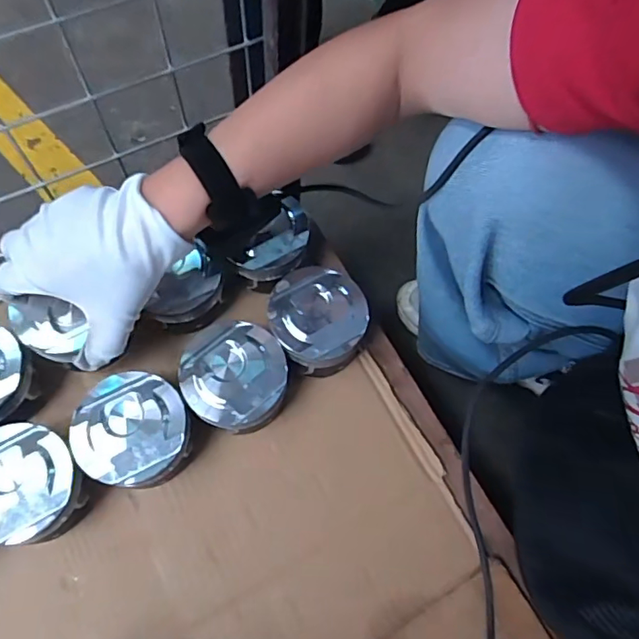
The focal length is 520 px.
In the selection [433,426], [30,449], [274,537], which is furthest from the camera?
[433,426]

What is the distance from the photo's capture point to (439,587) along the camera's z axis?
412 mm

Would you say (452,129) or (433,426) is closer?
(452,129)

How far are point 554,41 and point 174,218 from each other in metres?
0.239

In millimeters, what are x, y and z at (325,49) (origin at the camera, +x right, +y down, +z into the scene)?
(4, -177, 344)

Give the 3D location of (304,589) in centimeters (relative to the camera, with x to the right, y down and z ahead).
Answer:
(-1.2, 21.3, 41.4)

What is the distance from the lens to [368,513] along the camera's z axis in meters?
0.442

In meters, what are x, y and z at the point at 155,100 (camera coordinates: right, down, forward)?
(-0.254, -0.338, 0.811)

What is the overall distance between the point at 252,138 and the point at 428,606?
0.370 metres

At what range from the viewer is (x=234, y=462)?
44.7 centimetres

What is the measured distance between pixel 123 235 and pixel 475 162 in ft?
0.753

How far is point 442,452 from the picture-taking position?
18.18 inches

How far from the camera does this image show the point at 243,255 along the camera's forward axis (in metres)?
0.451

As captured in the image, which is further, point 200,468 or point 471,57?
point 200,468

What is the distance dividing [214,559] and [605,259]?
1.177ft

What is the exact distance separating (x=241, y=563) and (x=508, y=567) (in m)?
0.215

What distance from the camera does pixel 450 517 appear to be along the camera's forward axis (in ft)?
1.425

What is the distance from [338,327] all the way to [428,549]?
19.5 centimetres

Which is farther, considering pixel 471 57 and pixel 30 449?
pixel 30 449

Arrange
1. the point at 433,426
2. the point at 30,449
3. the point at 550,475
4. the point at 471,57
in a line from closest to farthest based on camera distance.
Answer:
1. the point at 471,57
2. the point at 550,475
3. the point at 30,449
4. the point at 433,426

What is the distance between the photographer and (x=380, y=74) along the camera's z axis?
1.130 ft

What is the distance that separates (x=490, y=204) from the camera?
0.997 feet

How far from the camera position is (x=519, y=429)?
665 millimetres
